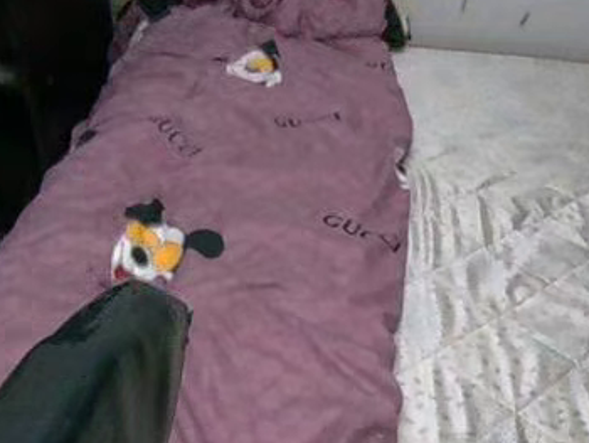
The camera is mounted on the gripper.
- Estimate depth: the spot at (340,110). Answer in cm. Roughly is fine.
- 98 cm
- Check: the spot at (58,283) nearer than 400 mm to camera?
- no
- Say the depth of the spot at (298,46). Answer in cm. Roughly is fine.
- 115 cm
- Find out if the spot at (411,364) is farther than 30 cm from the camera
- yes
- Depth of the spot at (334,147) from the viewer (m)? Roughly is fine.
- 0.90 m
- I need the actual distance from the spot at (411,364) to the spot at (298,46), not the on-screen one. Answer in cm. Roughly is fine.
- 69 cm
